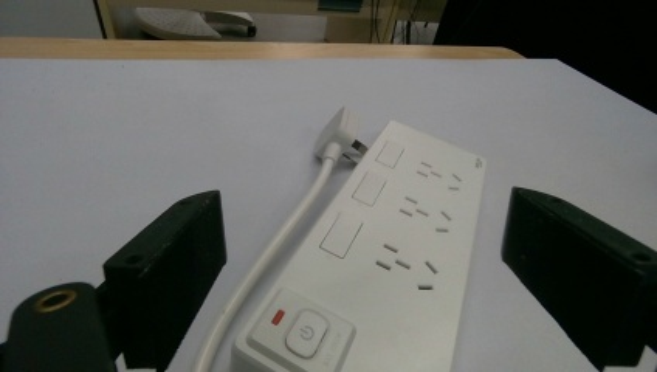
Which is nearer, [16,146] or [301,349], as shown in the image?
[301,349]

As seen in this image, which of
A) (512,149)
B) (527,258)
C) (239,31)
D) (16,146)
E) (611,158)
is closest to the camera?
(527,258)

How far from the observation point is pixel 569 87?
507mm

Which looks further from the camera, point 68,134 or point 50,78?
point 50,78

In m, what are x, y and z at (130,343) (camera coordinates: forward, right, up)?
(0.065, -0.038, -0.031)

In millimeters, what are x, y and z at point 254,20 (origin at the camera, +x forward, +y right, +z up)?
(1893, -409, 933)

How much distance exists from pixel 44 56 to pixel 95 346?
1.259 ft

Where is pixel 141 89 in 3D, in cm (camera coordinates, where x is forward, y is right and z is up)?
(28.4, -15.8, 8.2)

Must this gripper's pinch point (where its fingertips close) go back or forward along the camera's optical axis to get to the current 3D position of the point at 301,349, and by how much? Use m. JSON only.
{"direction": "forward", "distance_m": 0.019}

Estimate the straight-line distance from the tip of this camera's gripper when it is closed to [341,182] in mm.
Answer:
134

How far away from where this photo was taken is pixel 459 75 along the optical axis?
1.483ft

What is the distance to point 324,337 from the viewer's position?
13.7 centimetres

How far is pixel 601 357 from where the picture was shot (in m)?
0.07

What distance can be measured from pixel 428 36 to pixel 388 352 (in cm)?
208.7

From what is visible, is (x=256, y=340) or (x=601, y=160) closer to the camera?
(x=256, y=340)

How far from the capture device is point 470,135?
0.34m

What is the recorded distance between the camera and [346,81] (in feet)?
1.21

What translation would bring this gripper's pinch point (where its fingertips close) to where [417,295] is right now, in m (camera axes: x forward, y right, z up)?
(0.050, 0.033, -0.047)

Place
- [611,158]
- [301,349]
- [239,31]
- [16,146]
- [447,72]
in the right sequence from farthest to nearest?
[239,31] → [447,72] → [611,158] → [16,146] → [301,349]

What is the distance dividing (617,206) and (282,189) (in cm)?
29.4

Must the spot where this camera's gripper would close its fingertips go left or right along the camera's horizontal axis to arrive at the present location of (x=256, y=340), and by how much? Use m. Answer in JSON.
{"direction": "left", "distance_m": 0.038}

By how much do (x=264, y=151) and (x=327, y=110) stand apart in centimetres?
8.9

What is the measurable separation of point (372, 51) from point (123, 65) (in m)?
0.32

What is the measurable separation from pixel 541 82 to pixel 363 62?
0.941ft

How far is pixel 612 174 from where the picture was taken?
13.18 inches

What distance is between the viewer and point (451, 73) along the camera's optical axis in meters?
0.45

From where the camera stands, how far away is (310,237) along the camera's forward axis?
0.17m
